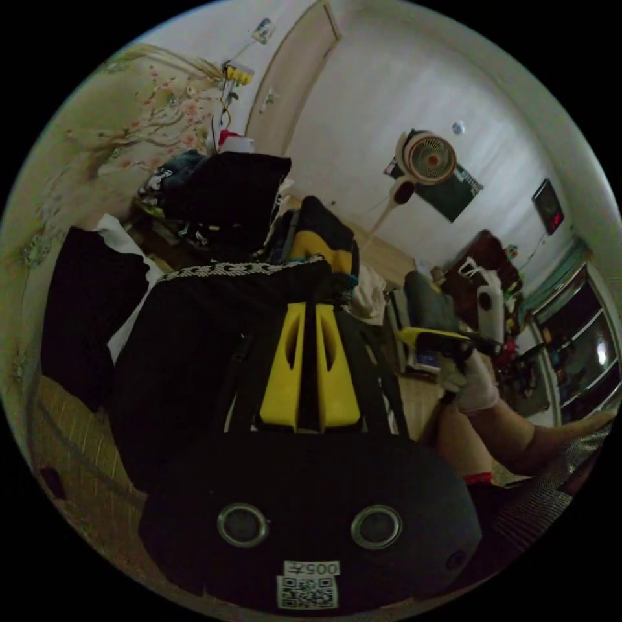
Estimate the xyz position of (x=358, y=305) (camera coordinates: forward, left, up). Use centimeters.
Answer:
(106.8, -26.8, 7.5)

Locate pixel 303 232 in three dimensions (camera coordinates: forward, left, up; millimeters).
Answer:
(769, 45, 380)

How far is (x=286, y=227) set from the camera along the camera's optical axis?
2.694 ft

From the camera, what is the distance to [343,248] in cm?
87.0

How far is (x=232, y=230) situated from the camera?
0.70m

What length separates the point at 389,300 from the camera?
1.41 m

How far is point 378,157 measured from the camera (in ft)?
7.64

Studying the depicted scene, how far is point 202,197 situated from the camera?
613 mm

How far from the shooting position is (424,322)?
1.08m

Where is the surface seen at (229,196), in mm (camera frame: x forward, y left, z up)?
(633, 358, 517)

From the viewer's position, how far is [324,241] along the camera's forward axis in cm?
81.5

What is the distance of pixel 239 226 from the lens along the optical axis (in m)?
0.70
